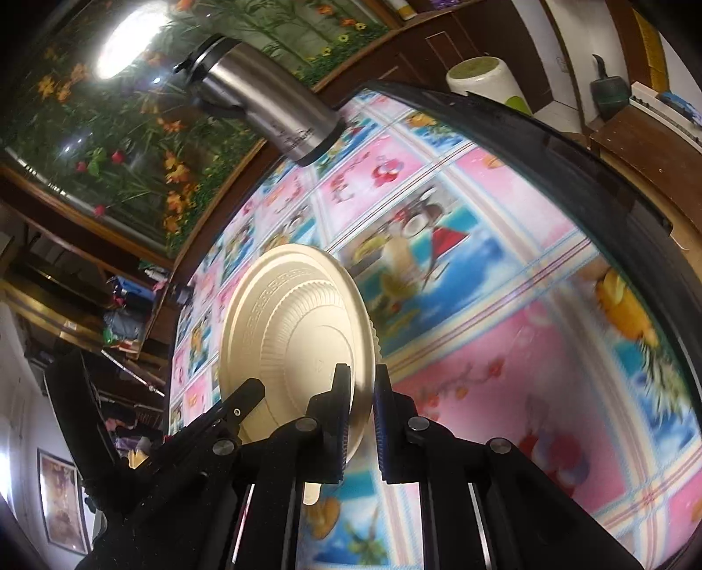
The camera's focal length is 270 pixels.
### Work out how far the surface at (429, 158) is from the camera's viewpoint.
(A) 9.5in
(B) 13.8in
A

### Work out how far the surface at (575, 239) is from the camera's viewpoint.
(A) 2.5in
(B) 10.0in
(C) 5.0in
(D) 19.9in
C

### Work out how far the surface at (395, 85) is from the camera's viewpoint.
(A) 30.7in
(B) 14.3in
B

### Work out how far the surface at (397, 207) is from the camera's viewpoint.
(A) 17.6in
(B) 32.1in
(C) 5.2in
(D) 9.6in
D

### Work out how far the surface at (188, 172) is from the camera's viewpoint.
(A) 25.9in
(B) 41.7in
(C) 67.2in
B

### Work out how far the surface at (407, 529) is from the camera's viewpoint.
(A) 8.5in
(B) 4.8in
B

